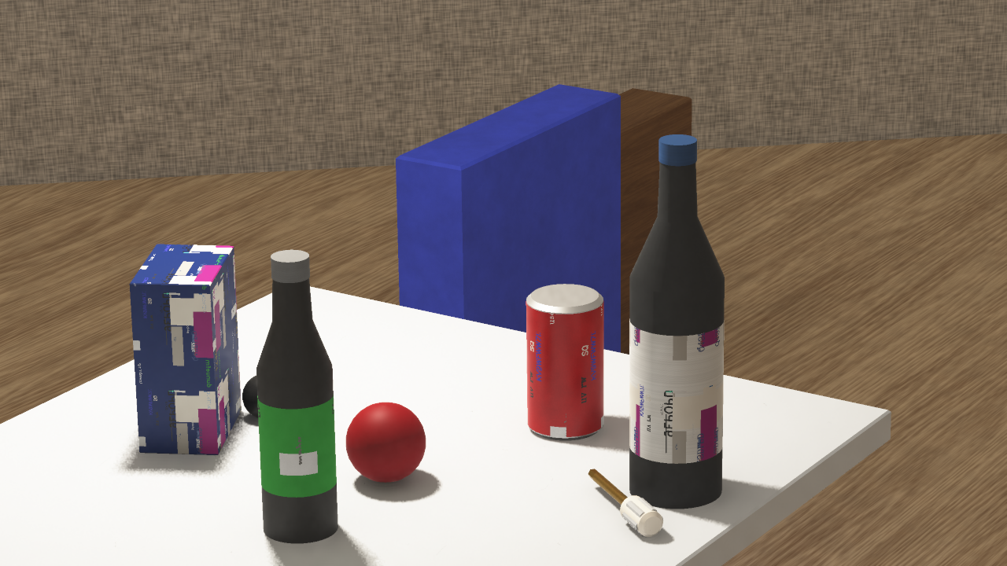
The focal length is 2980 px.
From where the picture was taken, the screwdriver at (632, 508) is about 2.37 m away.
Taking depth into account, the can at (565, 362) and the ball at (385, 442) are 0.18 m apart.
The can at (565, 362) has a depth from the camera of 2.52 m.
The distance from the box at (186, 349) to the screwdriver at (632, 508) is 0.41 m.
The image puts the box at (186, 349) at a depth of 2.50 m.
